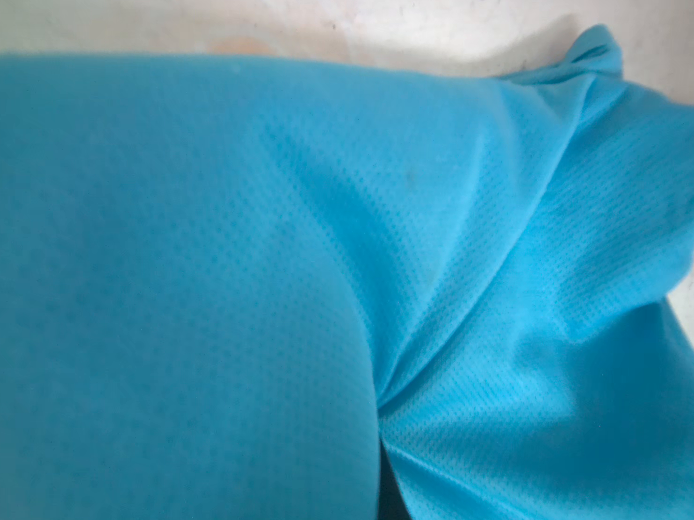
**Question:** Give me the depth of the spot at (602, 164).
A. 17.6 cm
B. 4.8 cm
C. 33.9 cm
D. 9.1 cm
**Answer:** D

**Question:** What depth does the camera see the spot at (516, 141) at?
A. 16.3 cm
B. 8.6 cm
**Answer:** B

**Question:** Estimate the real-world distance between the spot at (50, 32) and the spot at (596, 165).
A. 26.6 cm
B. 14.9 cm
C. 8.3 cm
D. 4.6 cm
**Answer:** B

